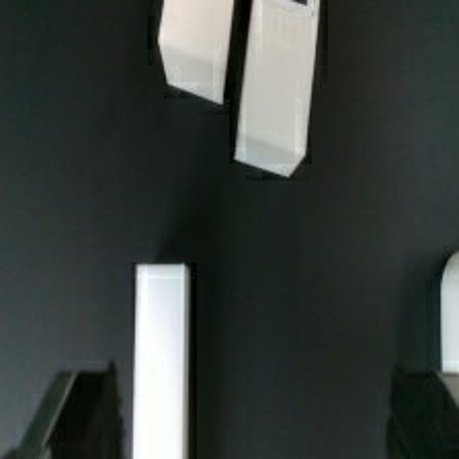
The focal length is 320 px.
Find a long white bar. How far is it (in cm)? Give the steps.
Location: (160, 289)
Edges: (136, 361), (187, 362)
Size in pixels = sqrt((187 - 136)^2 + (362 - 361)^2) = 51 px
Physical size ≈ 2.1 cm
Distance = focal length * physical size / size in pixels = 320 * 2.1 / 51 = 13.2 cm
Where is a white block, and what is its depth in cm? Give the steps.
Location: (283, 35)
Edges: (245, 82), (310, 89)
Size in pixels = sqrt((310 - 245)^2 + (89 - 82)^2) = 65 px
Physical size ≈ 3.0 cm
Distance = focal length * physical size / size in pixels = 320 * 3.0 / 65 = 14.8 cm
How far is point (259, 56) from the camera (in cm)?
14.8
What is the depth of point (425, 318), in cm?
17.7
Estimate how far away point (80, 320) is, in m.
0.165
